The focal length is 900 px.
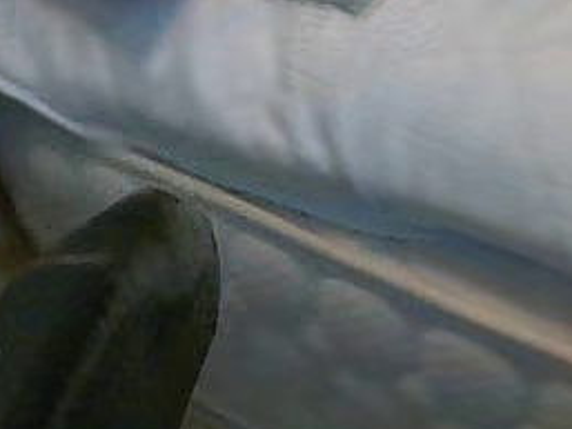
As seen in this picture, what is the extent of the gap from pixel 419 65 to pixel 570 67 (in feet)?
0.247

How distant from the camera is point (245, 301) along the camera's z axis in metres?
0.537

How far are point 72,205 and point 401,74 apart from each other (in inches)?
12.23

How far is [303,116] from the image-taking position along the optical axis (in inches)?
18.00

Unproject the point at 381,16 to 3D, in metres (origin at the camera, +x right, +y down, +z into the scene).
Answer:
(0.051, -0.105, 0.475)

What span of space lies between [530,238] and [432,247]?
0.064 m

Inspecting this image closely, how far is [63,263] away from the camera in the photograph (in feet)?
0.269

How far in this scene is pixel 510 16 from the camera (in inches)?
17.42

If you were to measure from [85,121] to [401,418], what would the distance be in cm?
27.6

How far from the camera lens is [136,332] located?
8.0 centimetres

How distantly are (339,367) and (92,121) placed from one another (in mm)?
226

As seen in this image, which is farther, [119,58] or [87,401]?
[119,58]

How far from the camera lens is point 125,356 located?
0.077 m

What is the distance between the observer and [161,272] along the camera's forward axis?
0.283ft

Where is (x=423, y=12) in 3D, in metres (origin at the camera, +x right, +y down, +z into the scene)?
(0.073, -0.106, 0.465)

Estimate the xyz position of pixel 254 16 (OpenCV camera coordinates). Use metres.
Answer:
(-0.017, -0.112, 0.515)

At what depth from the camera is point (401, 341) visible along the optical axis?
17.43 inches

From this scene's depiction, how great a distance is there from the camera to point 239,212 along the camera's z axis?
0.500 meters

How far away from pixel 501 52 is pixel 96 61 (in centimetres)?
26.6
